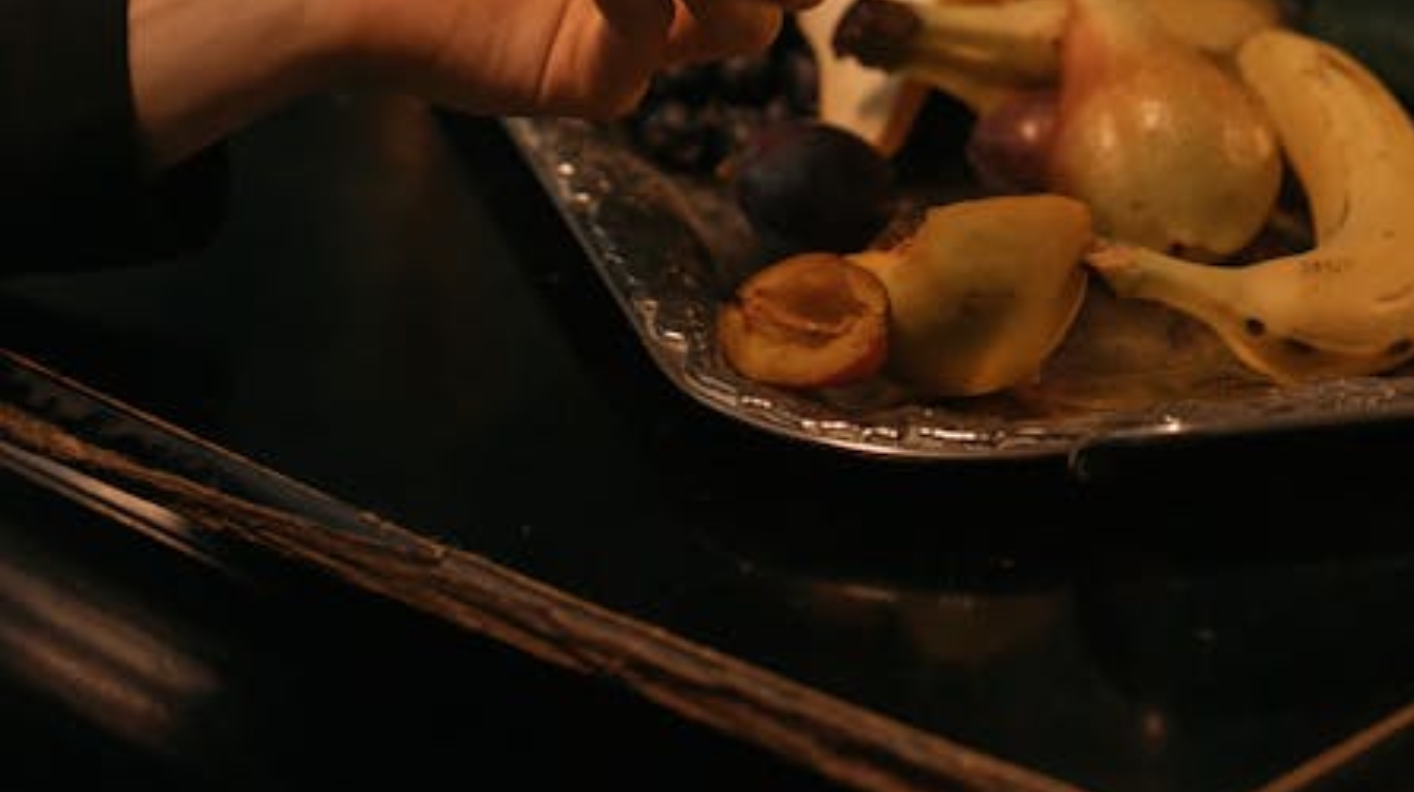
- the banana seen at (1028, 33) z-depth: 152 cm
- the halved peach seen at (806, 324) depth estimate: 136 cm
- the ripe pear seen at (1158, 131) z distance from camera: 144 cm
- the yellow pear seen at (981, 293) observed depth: 135 cm
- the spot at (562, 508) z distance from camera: 135 cm
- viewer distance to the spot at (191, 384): 142 cm
